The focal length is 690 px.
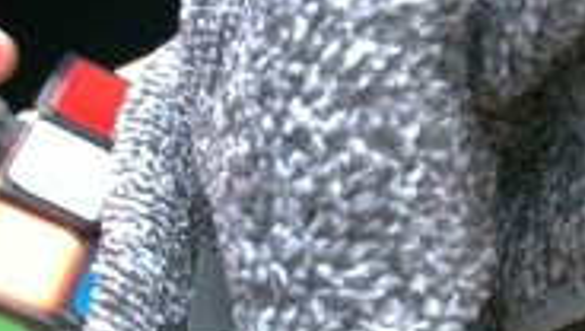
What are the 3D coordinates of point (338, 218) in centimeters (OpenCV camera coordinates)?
(0.4, 0.5, 6.8)

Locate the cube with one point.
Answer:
(33, 249)

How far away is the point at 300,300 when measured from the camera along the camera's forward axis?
0.07 metres

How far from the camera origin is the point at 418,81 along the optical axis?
2.66 inches

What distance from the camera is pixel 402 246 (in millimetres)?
68

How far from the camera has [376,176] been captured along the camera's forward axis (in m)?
0.07

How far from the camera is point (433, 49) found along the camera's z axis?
68 mm

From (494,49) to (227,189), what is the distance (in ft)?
0.10

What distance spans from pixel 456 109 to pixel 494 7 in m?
0.01

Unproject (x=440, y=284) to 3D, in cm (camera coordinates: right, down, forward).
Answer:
(1.5, 1.2, 6.9)

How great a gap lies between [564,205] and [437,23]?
1.06 inches

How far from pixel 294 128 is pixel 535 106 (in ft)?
0.09

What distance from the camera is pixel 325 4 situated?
7.0 cm

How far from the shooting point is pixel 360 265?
6.8cm

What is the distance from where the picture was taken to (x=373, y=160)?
0.07 m
